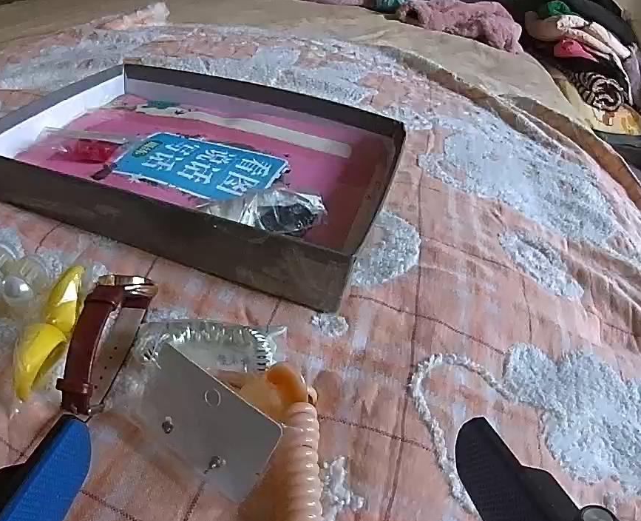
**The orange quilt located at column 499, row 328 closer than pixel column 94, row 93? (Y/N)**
Y

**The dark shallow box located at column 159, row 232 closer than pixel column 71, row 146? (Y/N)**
Y

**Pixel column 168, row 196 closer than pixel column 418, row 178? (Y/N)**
Y

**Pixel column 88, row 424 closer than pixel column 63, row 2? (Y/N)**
Y

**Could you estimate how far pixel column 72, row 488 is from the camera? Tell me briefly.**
Depth: 0.08 m.

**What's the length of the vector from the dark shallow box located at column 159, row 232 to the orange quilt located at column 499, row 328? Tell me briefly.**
That's roughly 0.21 m.

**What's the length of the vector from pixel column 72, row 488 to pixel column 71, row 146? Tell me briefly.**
That's roughly 0.32 m.

